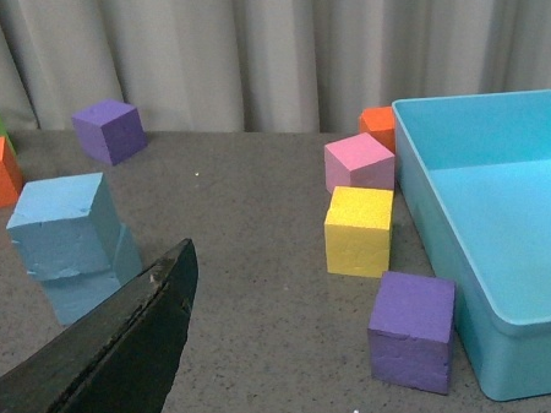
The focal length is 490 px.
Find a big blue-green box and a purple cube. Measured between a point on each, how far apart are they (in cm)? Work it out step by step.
Big blue-green box: at (519, 180), depth: about 60.4 cm
Purple cube: at (410, 326), depth: about 34.5 cm
Difference across the image: about 18.8 cm
Depth difference = 60.4 - 34.5 = 25.9 cm
Total distance = sqrt(difference across the image^2 + depth difference^2) = sqrt(18.8^2 + 25.9^2) = 32.0 cm
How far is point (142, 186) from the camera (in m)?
0.605
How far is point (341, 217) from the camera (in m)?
0.445
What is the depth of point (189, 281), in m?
0.095
